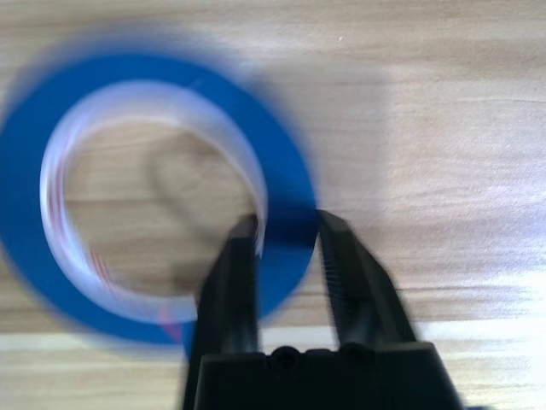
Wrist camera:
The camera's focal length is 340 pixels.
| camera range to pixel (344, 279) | 9 cm |
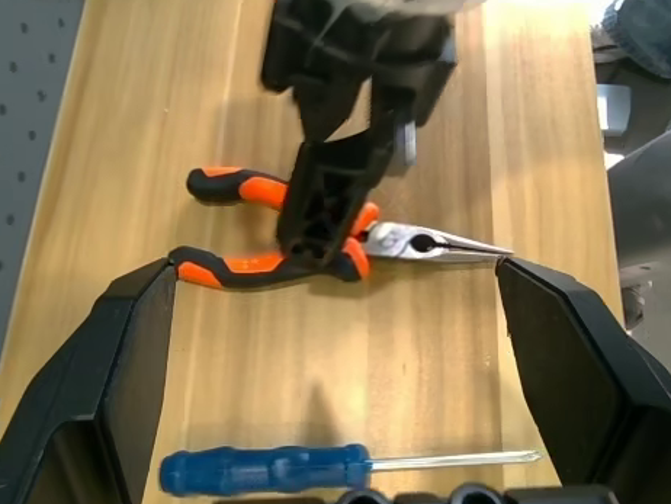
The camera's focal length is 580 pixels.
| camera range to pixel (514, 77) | 30 cm |
